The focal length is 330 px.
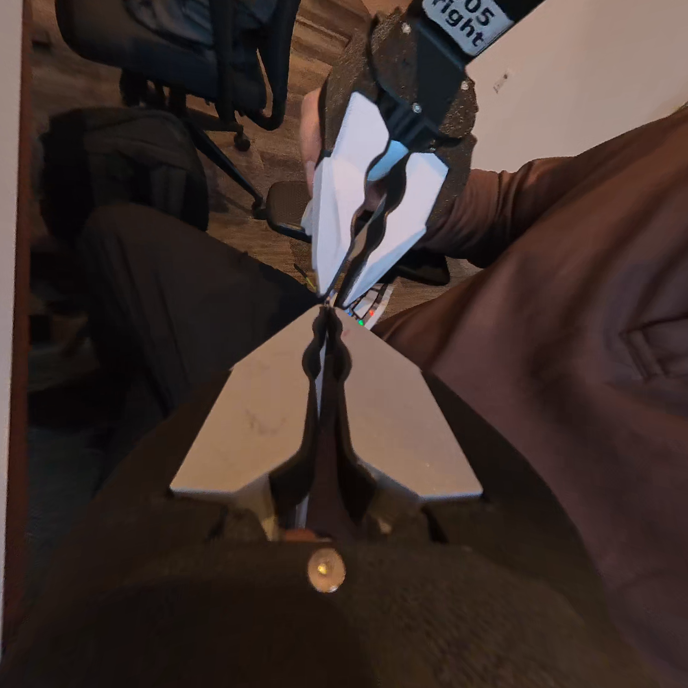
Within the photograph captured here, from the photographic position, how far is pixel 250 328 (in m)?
0.348

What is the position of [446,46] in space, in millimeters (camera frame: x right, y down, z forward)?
(56, -164, 182)

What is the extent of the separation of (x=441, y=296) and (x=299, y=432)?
25.6 cm

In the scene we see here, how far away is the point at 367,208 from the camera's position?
0.221 meters

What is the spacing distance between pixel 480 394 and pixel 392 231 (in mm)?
123

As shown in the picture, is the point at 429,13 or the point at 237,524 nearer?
the point at 237,524

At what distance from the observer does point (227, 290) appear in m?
0.366

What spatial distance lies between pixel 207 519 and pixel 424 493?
4.1 centimetres

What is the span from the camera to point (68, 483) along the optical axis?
0.638m

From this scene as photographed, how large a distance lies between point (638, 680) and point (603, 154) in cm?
34.9

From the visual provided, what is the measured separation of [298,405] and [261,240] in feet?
4.061

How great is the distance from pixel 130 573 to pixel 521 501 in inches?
2.74

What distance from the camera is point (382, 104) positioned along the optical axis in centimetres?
16.9

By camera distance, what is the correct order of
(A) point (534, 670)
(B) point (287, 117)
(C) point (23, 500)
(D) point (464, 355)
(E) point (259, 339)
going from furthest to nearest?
1. (B) point (287, 117)
2. (E) point (259, 339)
3. (D) point (464, 355)
4. (C) point (23, 500)
5. (A) point (534, 670)

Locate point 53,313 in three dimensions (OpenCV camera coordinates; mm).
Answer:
(-707, -76, 760)

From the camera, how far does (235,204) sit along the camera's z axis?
4.046 ft

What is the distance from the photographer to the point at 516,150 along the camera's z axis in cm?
219.1

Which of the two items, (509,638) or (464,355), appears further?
(464,355)

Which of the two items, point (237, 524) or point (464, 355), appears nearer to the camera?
point (237, 524)

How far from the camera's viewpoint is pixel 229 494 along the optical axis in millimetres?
63

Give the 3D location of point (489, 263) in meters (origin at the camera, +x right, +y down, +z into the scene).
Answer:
(0.179, -0.101, 0.415)

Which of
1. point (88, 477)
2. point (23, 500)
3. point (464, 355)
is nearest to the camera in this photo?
point (23, 500)

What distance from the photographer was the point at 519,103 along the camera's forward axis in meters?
2.144
